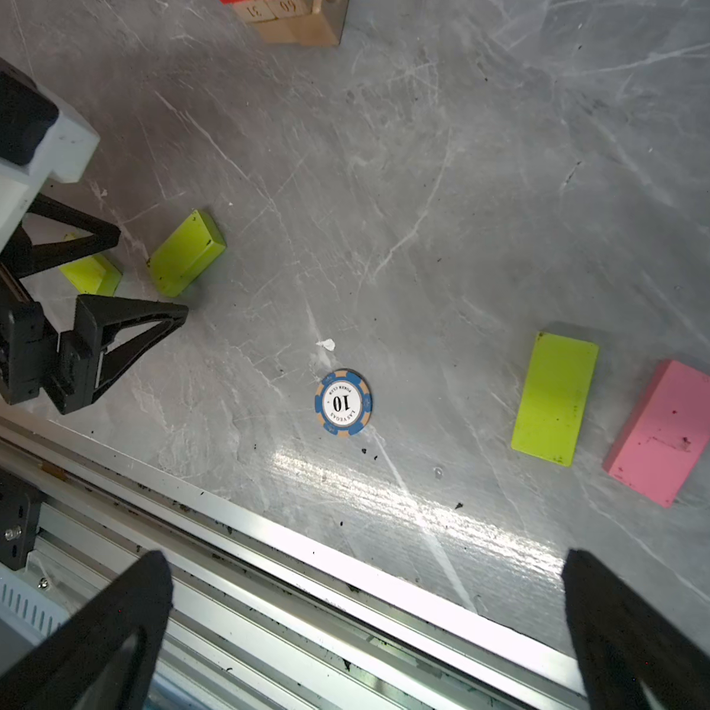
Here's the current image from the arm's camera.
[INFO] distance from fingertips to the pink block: 0.172 m
